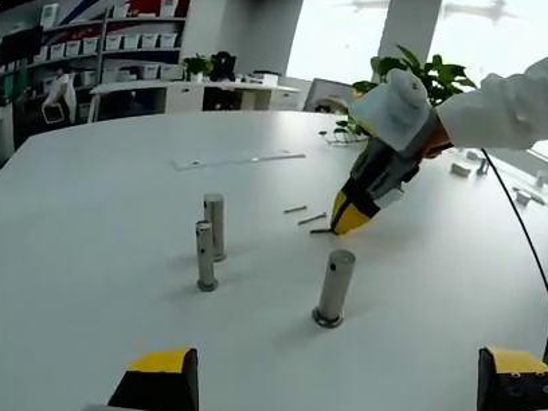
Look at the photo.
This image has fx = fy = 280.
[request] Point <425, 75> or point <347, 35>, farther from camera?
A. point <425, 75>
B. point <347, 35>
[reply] B
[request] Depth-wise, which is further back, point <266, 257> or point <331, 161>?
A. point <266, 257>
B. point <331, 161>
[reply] B
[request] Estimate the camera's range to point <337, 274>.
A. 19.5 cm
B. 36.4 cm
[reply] A
